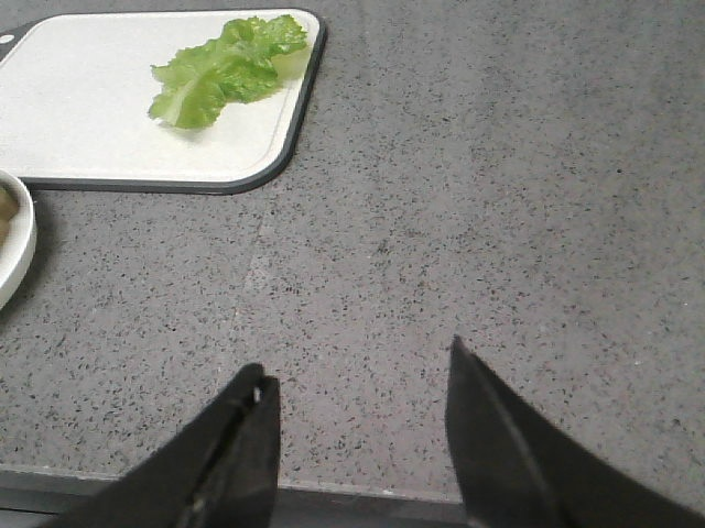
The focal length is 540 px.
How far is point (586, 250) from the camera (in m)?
0.326
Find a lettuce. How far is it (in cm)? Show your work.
Position in the image: (227, 68)
Endpoints: (150, 114), (302, 28)
Size in pixels = √((302 − 150)² + (114 − 28)²) = 175 px
Physical size ≈ 14.7 cm
Distance from the camera = focal length × physical size ÷ size in pixels = 540 × 14.7 ÷ 175 = 45.4 cm
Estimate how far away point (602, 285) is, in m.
0.310
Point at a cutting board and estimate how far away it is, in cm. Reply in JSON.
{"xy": [88, 99], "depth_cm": 46.6}
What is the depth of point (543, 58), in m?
0.448
